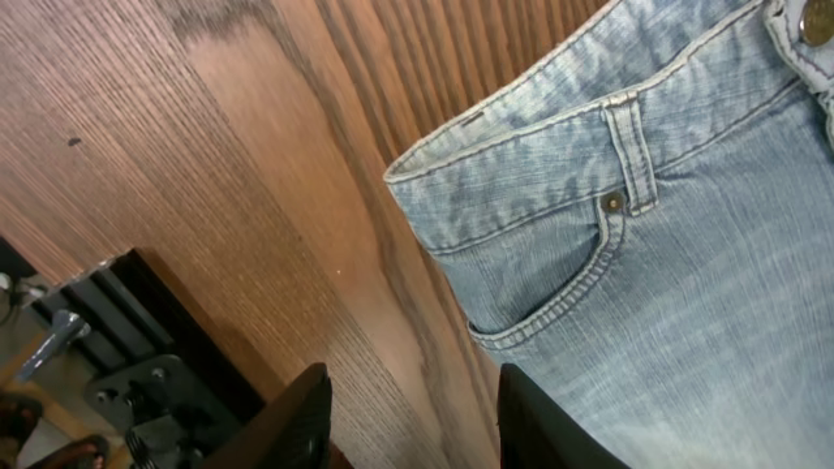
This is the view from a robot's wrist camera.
- the denim horizontal offset from tool tip (centimeters; use signs: + is right): 12.1
- the denim camera depth (centimeters): 21.5
